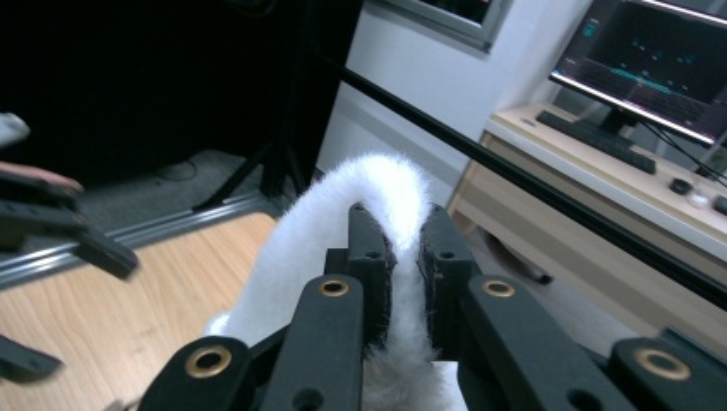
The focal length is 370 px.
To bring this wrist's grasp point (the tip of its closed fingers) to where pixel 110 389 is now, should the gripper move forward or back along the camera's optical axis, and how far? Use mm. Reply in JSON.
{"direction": "forward", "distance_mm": 303}

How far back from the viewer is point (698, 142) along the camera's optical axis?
1.253m

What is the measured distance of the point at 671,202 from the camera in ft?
3.429

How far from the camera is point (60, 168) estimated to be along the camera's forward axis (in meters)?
1.299

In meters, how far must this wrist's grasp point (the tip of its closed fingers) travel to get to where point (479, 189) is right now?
1.382

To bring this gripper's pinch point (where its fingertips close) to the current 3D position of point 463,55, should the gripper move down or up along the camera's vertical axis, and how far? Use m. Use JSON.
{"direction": "up", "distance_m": 0.518}

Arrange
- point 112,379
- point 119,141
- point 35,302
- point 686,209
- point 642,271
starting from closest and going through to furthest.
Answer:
point 112,379
point 35,302
point 686,209
point 642,271
point 119,141

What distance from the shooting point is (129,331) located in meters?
0.474

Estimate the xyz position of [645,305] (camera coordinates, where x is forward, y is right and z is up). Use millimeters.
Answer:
(1166, 892, -318)

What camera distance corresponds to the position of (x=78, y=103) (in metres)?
1.194

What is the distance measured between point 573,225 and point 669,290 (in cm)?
31.7

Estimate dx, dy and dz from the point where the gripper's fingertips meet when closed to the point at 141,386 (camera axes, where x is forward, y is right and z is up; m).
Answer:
(0.314, -0.264, -0.202)

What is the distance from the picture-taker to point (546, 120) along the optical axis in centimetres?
132.9

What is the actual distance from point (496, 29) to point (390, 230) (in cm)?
127.6

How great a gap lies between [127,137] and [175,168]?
0.374 m

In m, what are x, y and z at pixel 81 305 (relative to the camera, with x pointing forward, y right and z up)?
(0.484, -0.368, -0.132)

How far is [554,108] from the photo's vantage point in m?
1.578

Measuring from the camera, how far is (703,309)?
1.075m

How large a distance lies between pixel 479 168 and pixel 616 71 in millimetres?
602

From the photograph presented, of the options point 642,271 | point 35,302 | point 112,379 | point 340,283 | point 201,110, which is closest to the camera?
point 340,283

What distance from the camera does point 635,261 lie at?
1.149 metres

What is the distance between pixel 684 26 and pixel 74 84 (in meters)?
1.948

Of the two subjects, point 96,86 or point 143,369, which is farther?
point 96,86

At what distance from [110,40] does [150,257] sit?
3.074 ft

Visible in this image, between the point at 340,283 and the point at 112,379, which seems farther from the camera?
the point at 112,379

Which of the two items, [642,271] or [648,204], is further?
[642,271]

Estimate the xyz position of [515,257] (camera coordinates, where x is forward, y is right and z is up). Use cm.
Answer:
(190.6, 78.1, -27.0)
